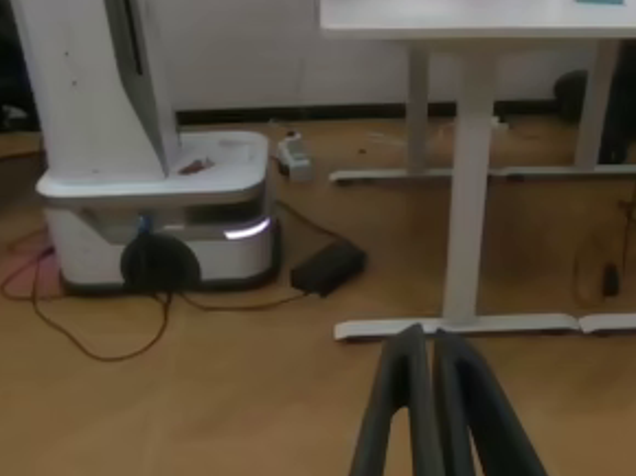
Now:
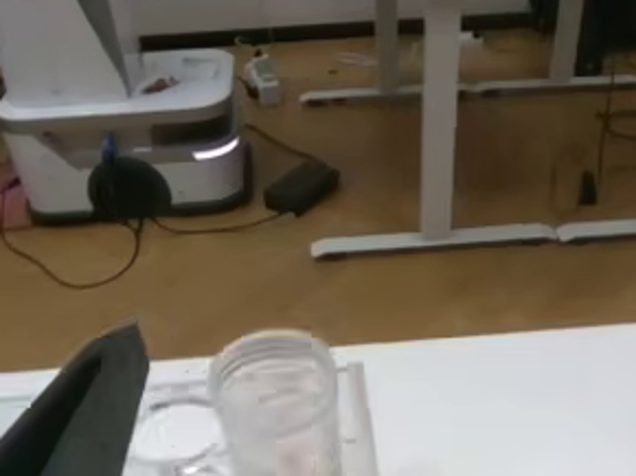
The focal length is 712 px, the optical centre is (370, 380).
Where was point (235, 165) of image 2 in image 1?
[264, 244]
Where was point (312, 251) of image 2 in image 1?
[335, 333]
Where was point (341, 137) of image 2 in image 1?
[368, 217]
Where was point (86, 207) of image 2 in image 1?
[118, 280]
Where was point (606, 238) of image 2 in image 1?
[628, 330]
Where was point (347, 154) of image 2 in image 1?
[374, 235]
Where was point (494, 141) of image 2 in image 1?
[518, 227]
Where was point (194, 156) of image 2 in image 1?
[225, 235]
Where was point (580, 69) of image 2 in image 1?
[604, 157]
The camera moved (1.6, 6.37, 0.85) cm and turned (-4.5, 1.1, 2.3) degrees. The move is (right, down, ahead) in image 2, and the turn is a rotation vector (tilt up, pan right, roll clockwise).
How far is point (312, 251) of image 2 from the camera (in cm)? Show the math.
Match in image 1: (335, 333)
Lens distortion: small
With the camera's turn undone = (335, 333) rotated by (4.5, -1.1, -2.3) degrees = (318, 278)
Disparity in y = 278 − 251 = 27 px
Pixels from centre = 278 − 380 = -102 px
Depth = (focal length × move down − pixels from centre × move ahead) ÷ disparity = (712 × 6.37 − (-102) × 0.85) ÷ 27 = (4535.44 − (-86.7)) ÷ 27 = 4622.14 ÷ 27 = 171.2 cm
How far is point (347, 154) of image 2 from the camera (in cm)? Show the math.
Match in image 1: (374, 235)
Lens distortion: small
With the camera's turn undone = (374, 235) rotated by (4.5, -1.1, -2.3) degrees = (353, 176)
Disparity in y = 176 − 154 = 22 px
Pixels from centre = 176 − 380 = -204 px
Depth = (focal length × move down − pixels from centre × move ahead) ÷ disparity = (712 × 6.37 − (-204) × 0.85) ÷ 22 = (4535.44 − (-173.4)) ÷ 22 = 4708.84 ÷ 22 = 214.0 cm
